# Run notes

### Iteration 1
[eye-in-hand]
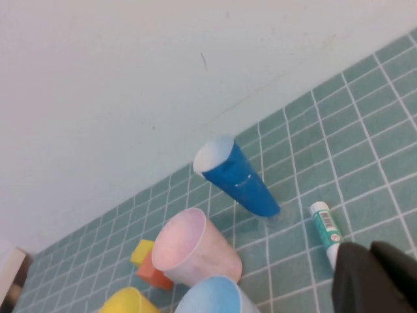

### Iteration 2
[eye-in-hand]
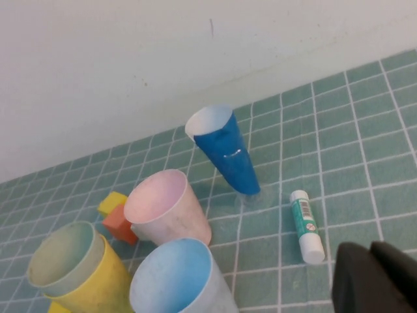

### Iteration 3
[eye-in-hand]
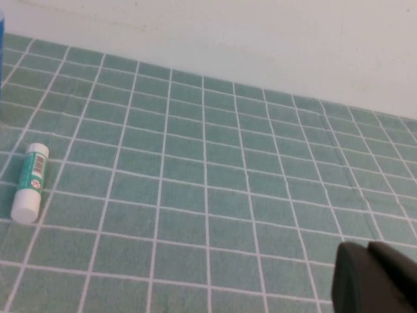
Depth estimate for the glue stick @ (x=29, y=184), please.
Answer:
around 0.335 m
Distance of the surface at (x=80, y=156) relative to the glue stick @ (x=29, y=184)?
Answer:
around 0.077 m
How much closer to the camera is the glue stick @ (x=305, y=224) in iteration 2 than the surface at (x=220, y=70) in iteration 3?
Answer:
0.225 m
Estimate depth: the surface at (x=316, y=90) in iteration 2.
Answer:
around 0.596 m
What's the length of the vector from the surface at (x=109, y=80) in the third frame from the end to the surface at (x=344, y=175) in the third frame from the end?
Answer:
around 0.404 m
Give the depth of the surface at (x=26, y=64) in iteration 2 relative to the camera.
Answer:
around 0.702 m
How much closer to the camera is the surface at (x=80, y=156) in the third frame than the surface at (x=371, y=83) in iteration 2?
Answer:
0.143 m
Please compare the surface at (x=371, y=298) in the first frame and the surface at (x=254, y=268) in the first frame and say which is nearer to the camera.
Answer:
the surface at (x=371, y=298) in the first frame
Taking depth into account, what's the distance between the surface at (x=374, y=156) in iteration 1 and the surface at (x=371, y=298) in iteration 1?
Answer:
around 0.398 m
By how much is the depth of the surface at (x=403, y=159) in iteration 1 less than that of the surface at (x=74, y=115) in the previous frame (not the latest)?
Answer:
0.343 m
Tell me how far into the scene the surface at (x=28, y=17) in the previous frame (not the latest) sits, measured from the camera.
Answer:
around 0.639 m
